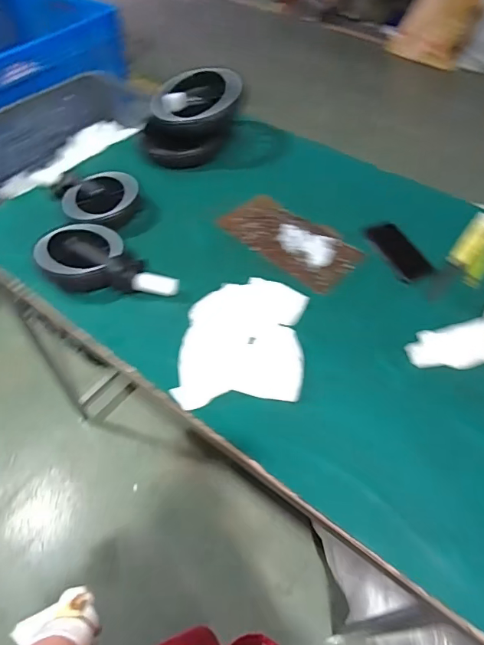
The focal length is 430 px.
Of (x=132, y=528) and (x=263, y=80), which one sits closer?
(x=132, y=528)

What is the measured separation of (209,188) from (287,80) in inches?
62.32

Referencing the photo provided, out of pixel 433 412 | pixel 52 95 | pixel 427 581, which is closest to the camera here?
pixel 427 581

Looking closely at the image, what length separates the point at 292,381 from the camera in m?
0.70

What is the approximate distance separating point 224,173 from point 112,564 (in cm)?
108.1

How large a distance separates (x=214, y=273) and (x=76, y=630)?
0.58 metres

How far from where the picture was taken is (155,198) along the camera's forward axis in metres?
1.11

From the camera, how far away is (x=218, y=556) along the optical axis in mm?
1172

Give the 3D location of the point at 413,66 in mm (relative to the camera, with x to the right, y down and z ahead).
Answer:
(788, -1174, 1984)

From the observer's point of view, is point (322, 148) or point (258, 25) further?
point (258, 25)

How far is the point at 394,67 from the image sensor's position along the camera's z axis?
2.05 meters

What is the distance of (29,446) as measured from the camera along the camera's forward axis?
133.4 centimetres

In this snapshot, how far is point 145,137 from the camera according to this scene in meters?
1.04

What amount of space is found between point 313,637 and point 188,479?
1.650 ft

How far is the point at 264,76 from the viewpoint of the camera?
2369 millimetres

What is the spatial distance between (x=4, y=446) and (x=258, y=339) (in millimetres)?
1007

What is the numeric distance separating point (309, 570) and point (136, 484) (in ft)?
1.78

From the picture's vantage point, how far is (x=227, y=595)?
1.14 m

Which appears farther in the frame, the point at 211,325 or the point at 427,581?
the point at 211,325

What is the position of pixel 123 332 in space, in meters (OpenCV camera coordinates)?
(-0.212, 0.017, 0.774)

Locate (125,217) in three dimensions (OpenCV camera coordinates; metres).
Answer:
(-0.246, -0.220, 0.913)

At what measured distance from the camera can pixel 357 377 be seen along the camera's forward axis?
71.9 cm

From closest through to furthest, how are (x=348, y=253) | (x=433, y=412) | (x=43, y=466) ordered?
(x=433, y=412) < (x=348, y=253) < (x=43, y=466)
